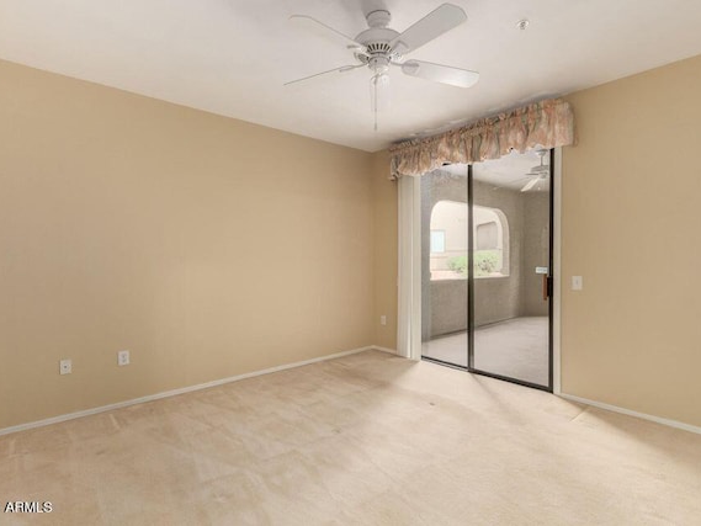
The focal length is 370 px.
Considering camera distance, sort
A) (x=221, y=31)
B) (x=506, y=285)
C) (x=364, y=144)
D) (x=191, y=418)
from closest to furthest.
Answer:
(x=221, y=31)
(x=191, y=418)
(x=506, y=285)
(x=364, y=144)

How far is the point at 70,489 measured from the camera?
6.62 feet

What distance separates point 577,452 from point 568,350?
1080 mm

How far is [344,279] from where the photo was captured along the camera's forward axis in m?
4.66

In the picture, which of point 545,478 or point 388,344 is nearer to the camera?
point 545,478

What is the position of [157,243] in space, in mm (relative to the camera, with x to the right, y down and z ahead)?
(-1690, -173, 3289)

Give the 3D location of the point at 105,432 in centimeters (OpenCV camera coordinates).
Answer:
(-172, 119, 265)

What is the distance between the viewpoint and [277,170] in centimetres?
404

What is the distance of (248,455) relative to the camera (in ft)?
7.66

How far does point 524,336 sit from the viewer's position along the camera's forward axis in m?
3.59

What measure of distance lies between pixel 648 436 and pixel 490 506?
1490 mm

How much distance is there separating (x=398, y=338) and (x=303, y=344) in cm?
118

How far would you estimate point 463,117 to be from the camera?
3.65 m

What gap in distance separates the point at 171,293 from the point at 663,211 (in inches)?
158

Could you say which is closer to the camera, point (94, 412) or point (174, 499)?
point (174, 499)

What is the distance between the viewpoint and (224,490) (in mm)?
1983

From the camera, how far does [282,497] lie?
193 centimetres

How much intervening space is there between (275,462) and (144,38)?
2.77 meters

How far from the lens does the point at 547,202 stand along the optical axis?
3335 millimetres

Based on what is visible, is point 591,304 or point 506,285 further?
point 506,285

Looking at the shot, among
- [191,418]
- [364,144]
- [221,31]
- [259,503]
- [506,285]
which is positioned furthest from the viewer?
[364,144]

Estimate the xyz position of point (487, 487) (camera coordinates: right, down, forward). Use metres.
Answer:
(0.74, 1.21, 1.97)

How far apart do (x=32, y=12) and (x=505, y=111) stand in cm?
349
